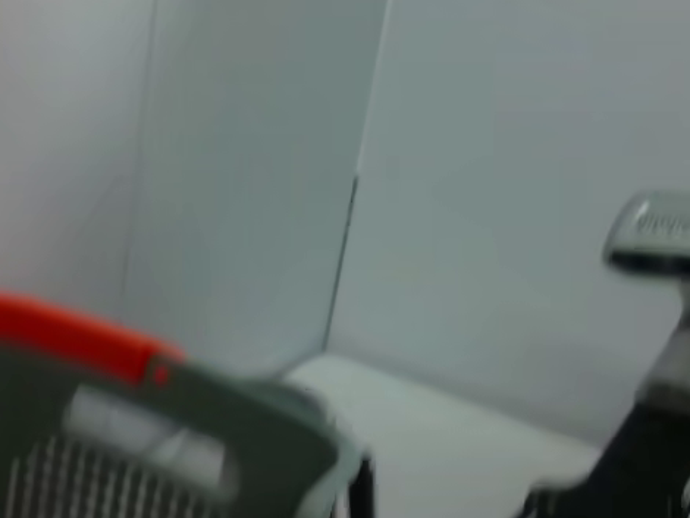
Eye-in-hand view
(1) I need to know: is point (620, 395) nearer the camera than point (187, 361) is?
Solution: no
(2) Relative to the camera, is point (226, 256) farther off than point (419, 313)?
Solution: no
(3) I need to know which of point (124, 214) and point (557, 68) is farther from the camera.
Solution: point (557, 68)
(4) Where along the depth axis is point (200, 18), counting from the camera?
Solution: around 64.4 centimeters
